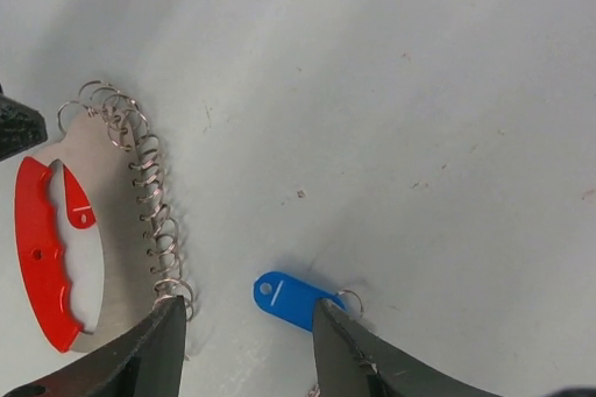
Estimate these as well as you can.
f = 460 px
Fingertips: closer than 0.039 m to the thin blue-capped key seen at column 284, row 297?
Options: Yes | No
No
